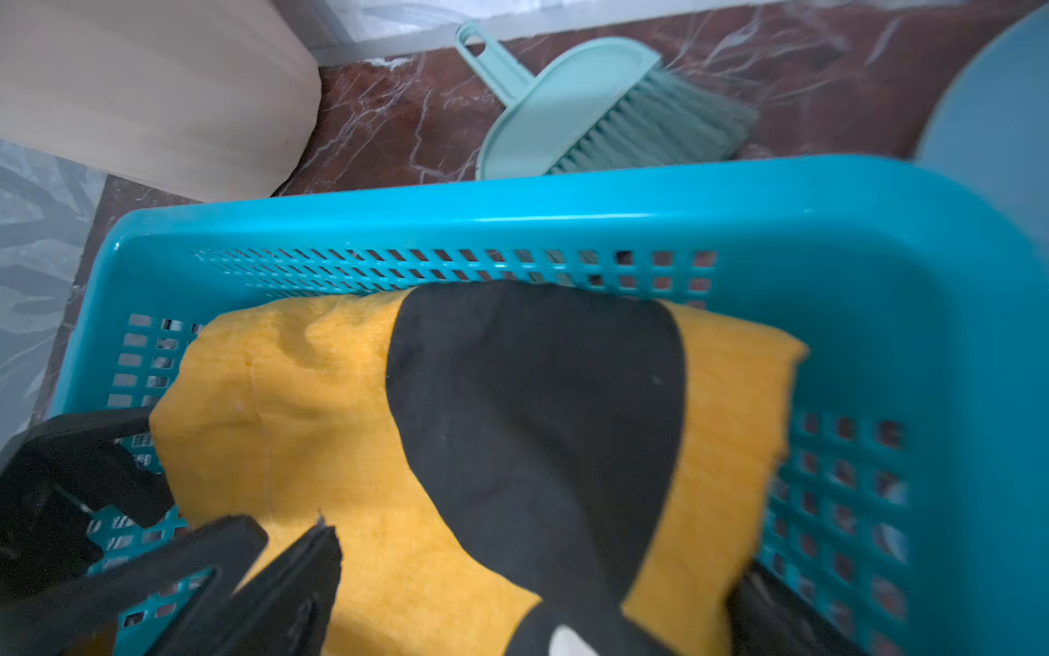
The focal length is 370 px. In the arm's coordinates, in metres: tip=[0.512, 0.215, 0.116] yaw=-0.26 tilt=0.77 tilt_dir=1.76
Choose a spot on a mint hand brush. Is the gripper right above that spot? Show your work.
Mint hand brush: pixel (596, 108)
Where the gripper would land: (592, 480)
Error right in the image: about 0.010 m
Error up in the image: about 0.192 m
Image right, in the arm's axes = (cos(yaw), sin(yaw)) = (cos(-0.26), sin(-0.26)) = (0.966, -0.257)
Image up, in the arm's axes = (-sin(yaw), cos(yaw)) = (0.257, 0.966)
Move = error right * image right + error up * image up = 0.010 * (0.966, -0.257) + 0.192 * (0.257, 0.966) = (0.059, 0.183) m
New position = tip + move = (0.512, 0.215) + (0.059, 0.183) = (0.571, 0.398) m
Length of the move = sqrt(0.059^2 + 0.183^2) = 0.192 m
Lined up (within 0.02 m)? 0.192 >= 0.02, so no
